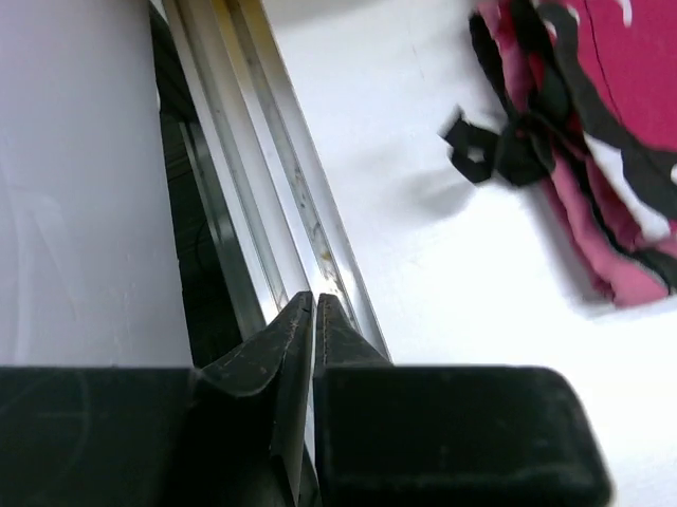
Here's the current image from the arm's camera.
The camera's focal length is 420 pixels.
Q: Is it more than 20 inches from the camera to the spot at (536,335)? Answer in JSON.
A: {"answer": false}
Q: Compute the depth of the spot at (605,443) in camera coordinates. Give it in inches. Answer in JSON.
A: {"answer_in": 7.6}
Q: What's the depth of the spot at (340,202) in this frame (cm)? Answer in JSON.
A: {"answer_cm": 22.5}
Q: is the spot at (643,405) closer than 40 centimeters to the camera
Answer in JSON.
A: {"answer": true}
